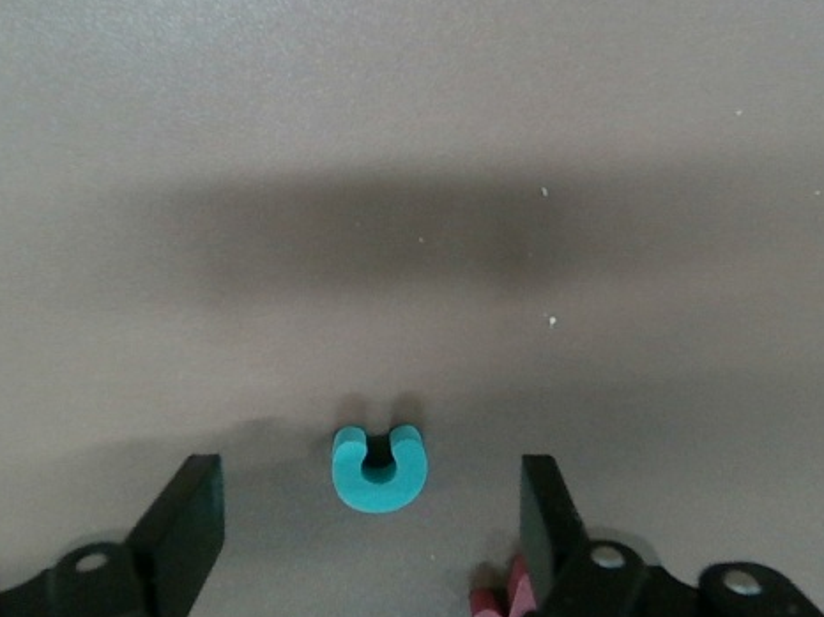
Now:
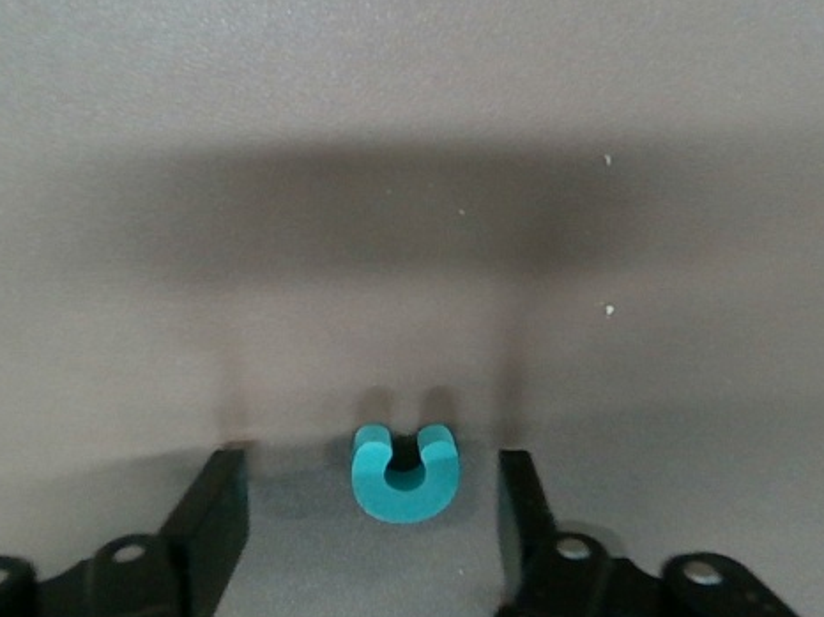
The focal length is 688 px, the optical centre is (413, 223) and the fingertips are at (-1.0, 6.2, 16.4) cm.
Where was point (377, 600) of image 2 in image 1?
[359, 584]
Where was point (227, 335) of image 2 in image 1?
[221, 351]
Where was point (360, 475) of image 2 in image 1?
[339, 471]
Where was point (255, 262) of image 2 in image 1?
[244, 287]
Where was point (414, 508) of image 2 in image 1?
[388, 499]
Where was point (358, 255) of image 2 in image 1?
[333, 278]
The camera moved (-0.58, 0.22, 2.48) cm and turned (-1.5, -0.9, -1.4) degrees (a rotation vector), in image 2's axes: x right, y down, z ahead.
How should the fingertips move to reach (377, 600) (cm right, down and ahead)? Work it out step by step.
Match in image 1: (359, 584)
Lens distortion: small
With the camera's turn undone = (359, 584) rotated by (1.5, 0.9, 1.4) degrees = (362, 560)
Shift in y = 560 - 600 = -40 px
Pixels from centre = 560 - 223 = 337 px
Depth = (focal length * move down - pixels from centre * move ahead) / shift = (688 * 0.22 - 337 * 2.48) / (-40) = (151.36 - 835.76) / (-40) = -684.4 / (-40) = 17.1 cm
Right of the camera = (x - centre x) * depth / focal length = (377 - 413) * 17.1 / 688 = -0.9 cm
Down from the camera = (y - centre y) * depth / focal length = (600 - 223) * 17.1 / 688 = 9.4 cm
From the fingertips = (right, down, depth) - fingertips = (-0.9, 9.4, 17.1) - (-1.0, 6.2, 16.4) = (0.1, 3.2, 0.7) cm
Would closing now pinch that exact spot? no
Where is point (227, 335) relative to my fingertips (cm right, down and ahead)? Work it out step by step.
Match in image 1: (221, 351)
Lens distortion: small
With the camera's turn undone = (221, 351) rotated by (1.5, 0.9, 1.4) degrees = (231, 327)
Shift in y = 327 - 335 = -8 px, too small to triangulate
Depth: about 15.0 cm
Right of the camera = (x - centre x) * depth / focal length = (227 - 413) * 15.0 / 688 = -4.1 cm
Down from the camera = (y - centre y) * depth / focal length = (335 - 223) * 15.0 / 688 = 2.4 cm
From the fingertips = (right, down, depth) - fingertips = (-4.1, 2.4, 15.0) - (-1.0, 6.2, 16.4) = (-3.1, -3.8, -1.4) cm
Would closing now pinch that exact spot? no
